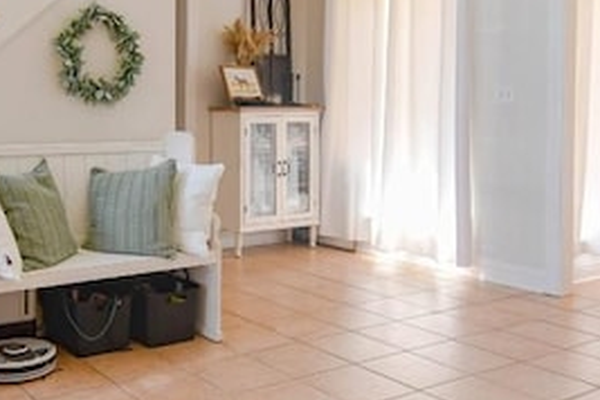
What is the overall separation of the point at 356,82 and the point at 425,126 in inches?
26.7

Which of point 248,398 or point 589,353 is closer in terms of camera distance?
point 248,398

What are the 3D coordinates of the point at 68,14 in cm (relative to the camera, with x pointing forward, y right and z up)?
(352, -117, 94)

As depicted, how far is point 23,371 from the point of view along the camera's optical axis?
296 centimetres

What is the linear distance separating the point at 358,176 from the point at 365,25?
1128 mm

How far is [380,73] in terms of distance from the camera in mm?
5482

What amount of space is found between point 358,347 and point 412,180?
1969mm

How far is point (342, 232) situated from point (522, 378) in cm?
254

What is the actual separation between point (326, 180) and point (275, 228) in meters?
0.61

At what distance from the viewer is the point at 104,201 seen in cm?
348

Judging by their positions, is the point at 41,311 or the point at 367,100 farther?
the point at 367,100

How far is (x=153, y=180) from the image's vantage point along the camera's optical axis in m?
3.47

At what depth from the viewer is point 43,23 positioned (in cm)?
343

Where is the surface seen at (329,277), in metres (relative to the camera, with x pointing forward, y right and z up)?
(4.99, 0.16, -0.49)

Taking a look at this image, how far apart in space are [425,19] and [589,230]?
1.80 metres

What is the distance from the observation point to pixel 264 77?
5839mm

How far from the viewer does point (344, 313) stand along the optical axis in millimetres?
4210

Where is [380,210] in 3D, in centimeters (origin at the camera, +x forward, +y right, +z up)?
(558, 55, -5)

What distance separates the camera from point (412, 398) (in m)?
3.11

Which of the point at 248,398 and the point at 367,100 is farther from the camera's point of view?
the point at 367,100

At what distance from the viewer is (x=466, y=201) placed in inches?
198

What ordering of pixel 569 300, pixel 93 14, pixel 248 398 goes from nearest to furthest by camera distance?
pixel 248 398 < pixel 93 14 < pixel 569 300

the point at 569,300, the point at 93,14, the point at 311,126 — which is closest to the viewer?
the point at 93,14
